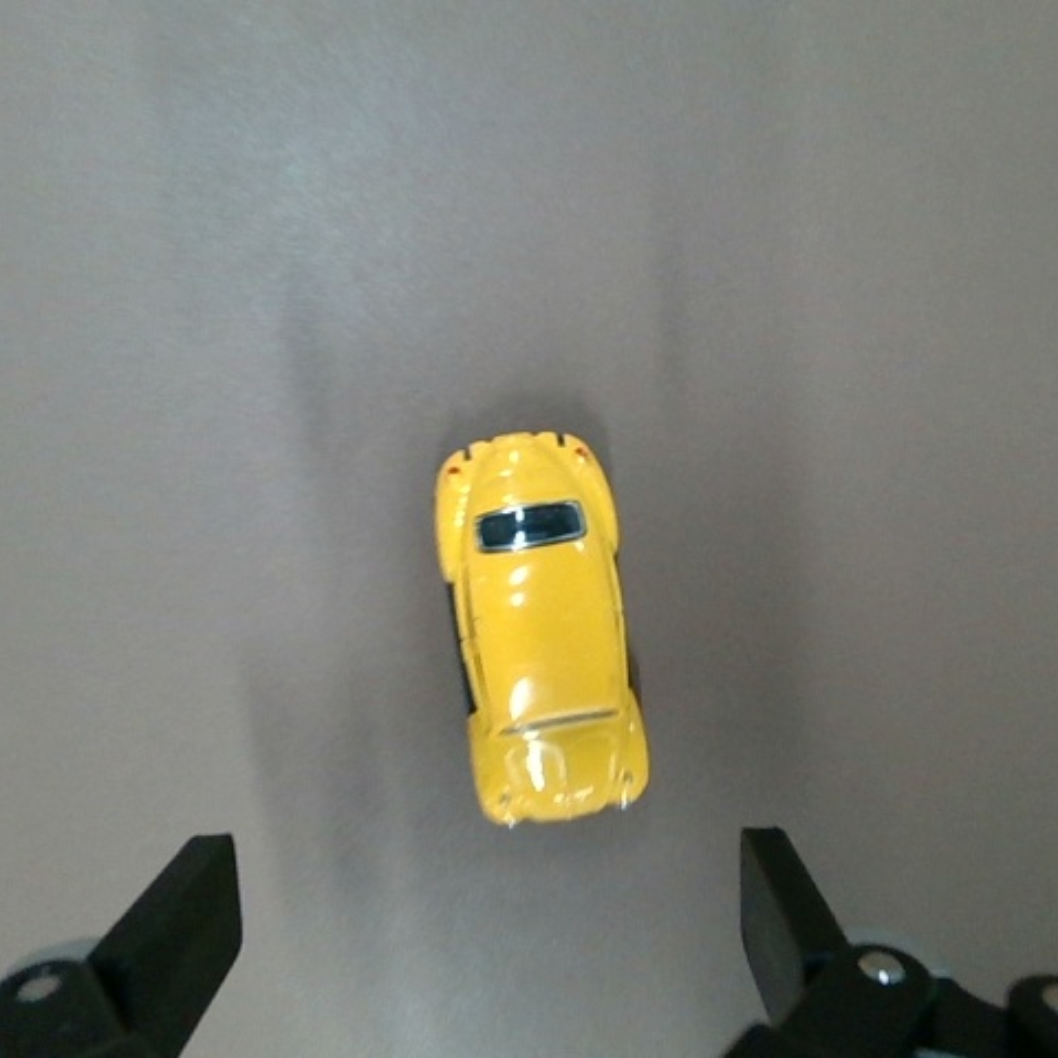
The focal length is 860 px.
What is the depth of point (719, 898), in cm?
26.4
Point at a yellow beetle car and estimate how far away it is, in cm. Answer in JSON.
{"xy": [527, 519], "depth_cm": 20.4}
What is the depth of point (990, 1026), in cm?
10.1
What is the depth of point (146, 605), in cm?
23.0
